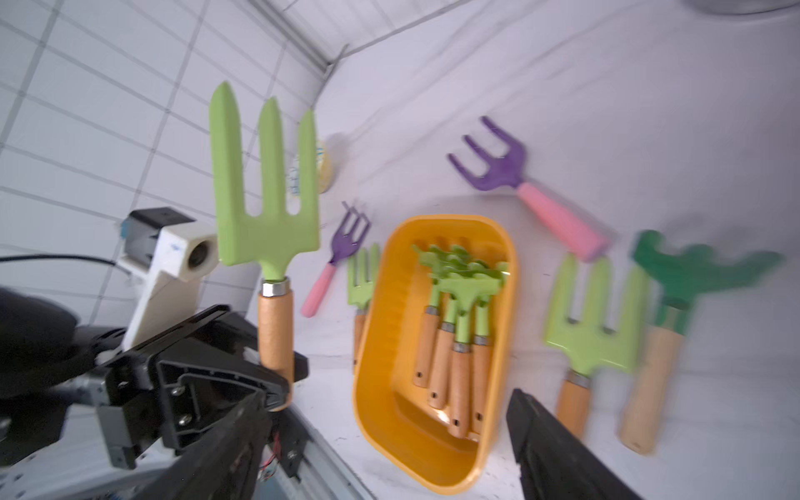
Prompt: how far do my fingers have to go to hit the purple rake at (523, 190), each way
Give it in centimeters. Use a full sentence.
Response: Getting the fingertips onto the purple rake at (523, 190) requires moving 14.8 centimetres to the right, 0.4 centimetres up and 24.9 centimetres forward.

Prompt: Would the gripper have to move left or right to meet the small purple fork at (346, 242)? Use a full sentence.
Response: The small purple fork at (346, 242) is positioned to the gripper's left.

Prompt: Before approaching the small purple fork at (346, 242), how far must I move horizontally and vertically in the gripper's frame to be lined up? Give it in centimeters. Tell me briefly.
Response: You'd move 8.4 centimetres to the left and 13.0 centimetres down.

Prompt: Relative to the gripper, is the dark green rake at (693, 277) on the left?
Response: no

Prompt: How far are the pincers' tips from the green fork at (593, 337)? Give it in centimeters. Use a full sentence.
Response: The straight-line distance between the gripper tips and the green fork at (593, 337) is 23.5 centimetres.

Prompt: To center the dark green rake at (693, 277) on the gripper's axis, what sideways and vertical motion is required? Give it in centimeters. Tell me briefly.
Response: You'd move 23.7 centimetres to the right and 2.8 centimetres down.

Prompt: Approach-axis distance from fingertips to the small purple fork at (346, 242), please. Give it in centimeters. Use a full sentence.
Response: The remaining forward travel before the fingers are even with the small purple fork at (346, 242) is 40.5 centimetres.

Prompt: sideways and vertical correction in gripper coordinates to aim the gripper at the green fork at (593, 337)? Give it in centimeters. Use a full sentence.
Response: Move the gripper 17.8 centimetres to the right and 8.6 centimetres down.

